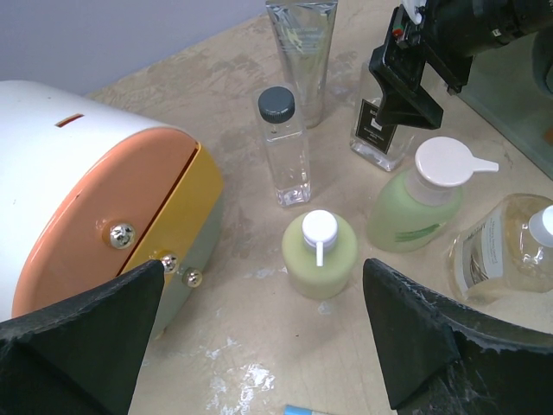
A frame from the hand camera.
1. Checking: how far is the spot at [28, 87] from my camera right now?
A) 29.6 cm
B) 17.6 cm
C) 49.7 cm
A) 29.6 cm
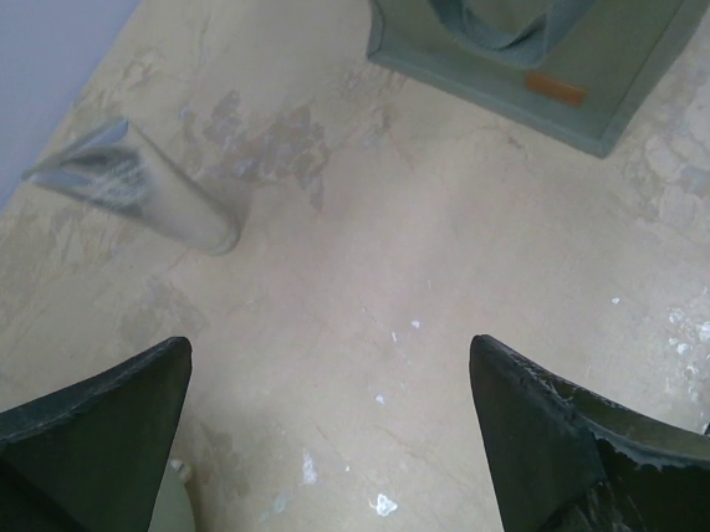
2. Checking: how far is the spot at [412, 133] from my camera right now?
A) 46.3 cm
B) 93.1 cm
A) 46.3 cm
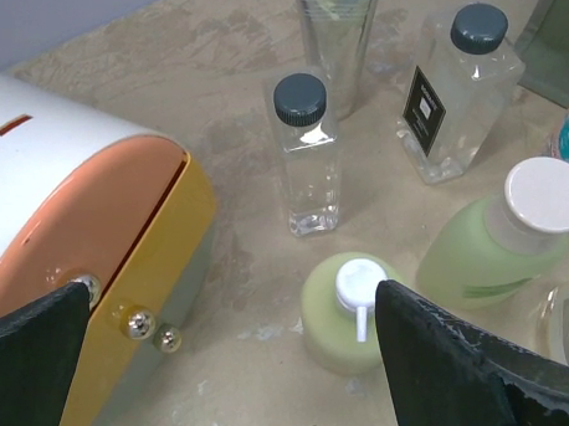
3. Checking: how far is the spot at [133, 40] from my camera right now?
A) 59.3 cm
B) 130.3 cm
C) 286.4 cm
A) 59.3 cm
